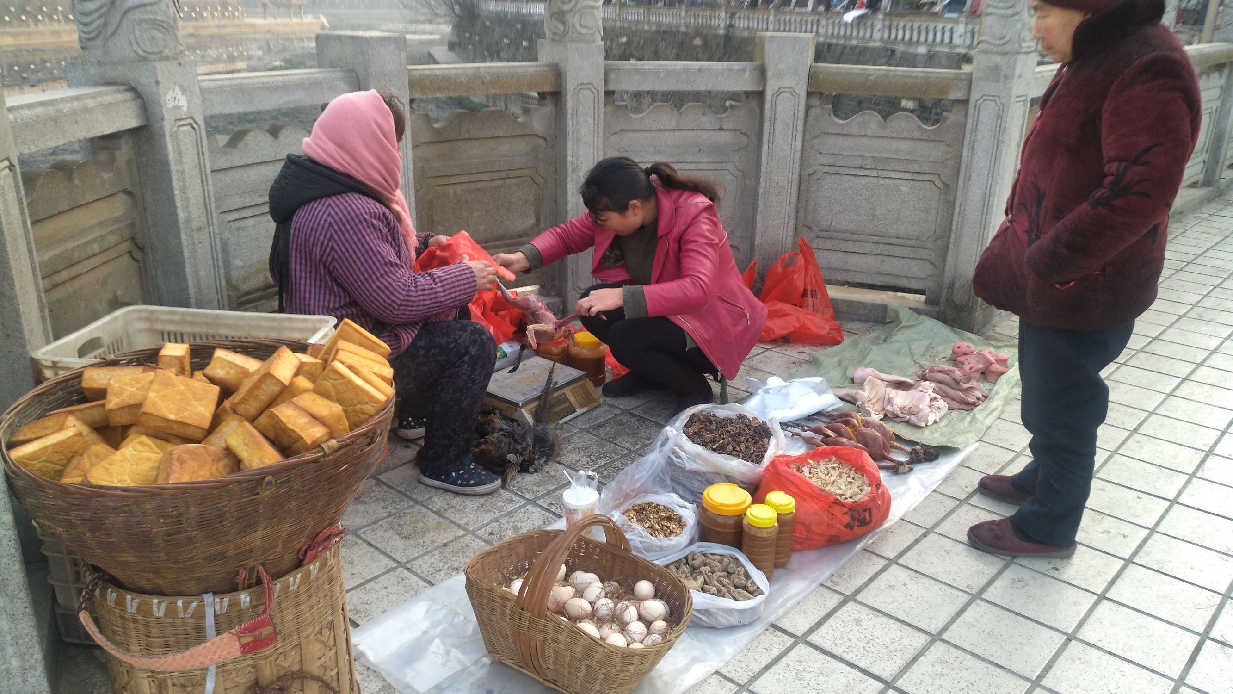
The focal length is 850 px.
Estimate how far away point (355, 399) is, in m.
1.951
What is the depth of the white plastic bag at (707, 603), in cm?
266.2
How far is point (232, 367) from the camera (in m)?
2.010
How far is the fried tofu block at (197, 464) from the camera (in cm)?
168.9
